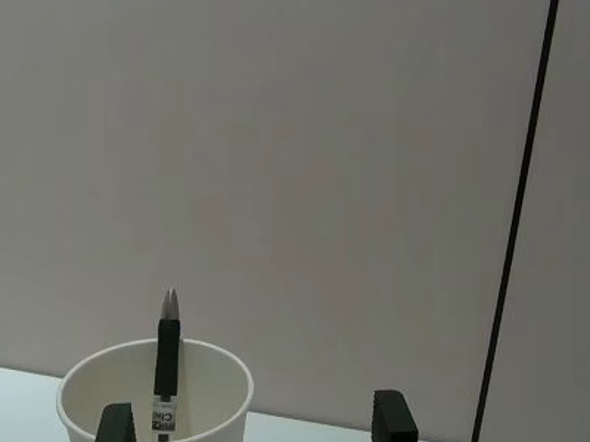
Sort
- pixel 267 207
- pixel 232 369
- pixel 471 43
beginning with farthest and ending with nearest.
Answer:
pixel 267 207, pixel 471 43, pixel 232 369

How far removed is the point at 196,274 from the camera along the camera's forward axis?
0.407 metres

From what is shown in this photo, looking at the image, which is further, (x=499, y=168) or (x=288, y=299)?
(x=288, y=299)

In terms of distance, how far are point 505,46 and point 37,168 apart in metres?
0.311

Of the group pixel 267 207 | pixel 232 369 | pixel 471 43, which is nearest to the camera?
pixel 232 369

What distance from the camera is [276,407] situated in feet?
1.414

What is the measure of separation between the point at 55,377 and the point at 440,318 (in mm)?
311

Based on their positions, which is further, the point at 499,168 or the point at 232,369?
the point at 499,168

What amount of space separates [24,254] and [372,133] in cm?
27.7

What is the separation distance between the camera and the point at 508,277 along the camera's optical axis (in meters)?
0.366

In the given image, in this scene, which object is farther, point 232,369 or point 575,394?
point 575,394

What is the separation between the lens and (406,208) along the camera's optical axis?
363 millimetres

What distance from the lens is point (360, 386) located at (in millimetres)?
411

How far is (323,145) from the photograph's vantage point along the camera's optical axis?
14.16 inches

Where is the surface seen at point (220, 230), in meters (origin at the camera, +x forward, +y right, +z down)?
(0.392, -0.051, 0.007)

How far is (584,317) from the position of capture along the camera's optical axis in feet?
1.194

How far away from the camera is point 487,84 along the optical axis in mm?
332

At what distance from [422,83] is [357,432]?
0.814 ft

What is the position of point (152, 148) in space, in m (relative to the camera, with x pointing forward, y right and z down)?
(0.382, -0.095, -0.048)

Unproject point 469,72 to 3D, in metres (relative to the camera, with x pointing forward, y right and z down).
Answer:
(0.332, 0.095, -0.081)

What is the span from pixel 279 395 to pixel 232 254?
11.6 cm

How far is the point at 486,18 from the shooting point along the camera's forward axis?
32.2 centimetres

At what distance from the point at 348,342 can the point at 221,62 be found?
0.203 meters
